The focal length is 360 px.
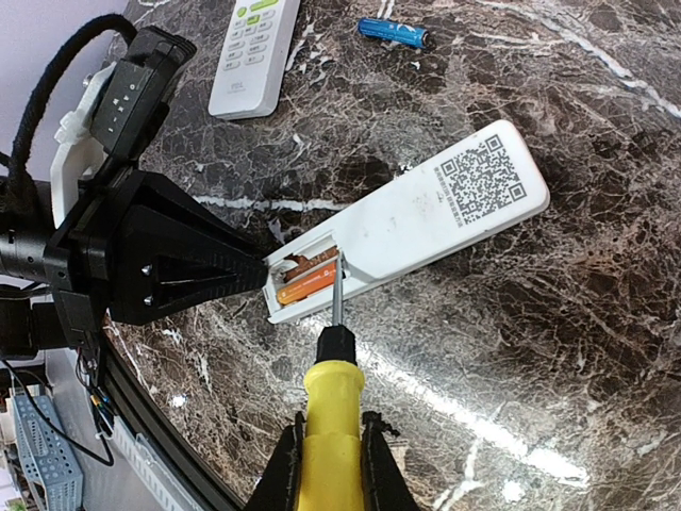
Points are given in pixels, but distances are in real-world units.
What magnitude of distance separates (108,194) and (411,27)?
17.3 centimetres

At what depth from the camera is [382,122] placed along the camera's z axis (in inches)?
6.99

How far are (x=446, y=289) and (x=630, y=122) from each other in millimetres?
114

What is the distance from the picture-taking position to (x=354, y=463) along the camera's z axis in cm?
7.1

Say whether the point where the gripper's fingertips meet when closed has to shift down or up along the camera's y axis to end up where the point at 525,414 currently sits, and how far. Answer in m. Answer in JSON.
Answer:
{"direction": "down", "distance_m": 0.018}

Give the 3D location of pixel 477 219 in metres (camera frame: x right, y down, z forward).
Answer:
(0.053, -0.013, 0.124)

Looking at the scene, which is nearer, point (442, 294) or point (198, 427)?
point (442, 294)

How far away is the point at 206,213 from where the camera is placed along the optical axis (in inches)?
7.18

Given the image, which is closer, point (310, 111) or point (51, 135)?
point (310, 111)

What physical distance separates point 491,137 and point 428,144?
0.048m

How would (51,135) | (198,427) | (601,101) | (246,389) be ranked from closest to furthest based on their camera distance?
(601,101) → (246,389) → (198,427) → (51,135)

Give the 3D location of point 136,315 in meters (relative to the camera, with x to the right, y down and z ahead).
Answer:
(-0.101, 0.031, 0.171)

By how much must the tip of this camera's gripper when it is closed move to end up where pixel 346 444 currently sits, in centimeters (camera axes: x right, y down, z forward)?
(0.3, -0.8, -1.5)

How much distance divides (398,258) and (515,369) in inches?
2.85

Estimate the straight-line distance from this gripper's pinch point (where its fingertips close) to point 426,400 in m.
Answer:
0.084

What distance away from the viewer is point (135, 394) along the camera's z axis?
12.52 inches

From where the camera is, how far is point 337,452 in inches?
2.95

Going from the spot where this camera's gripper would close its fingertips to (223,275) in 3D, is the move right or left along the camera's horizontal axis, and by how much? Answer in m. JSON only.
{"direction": "left", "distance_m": 0.057}

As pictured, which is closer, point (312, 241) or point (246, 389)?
point (312, 241)

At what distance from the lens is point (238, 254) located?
178mm

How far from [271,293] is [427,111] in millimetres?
123

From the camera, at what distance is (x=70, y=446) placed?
48.7 cm

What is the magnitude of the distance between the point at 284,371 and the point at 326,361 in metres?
0.112

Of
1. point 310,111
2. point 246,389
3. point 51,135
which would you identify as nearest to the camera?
point 310,111

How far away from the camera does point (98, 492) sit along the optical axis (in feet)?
1.388

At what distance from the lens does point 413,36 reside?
15.7 cm

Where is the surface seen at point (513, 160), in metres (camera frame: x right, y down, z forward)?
(0.065, -0.034, 0.115)
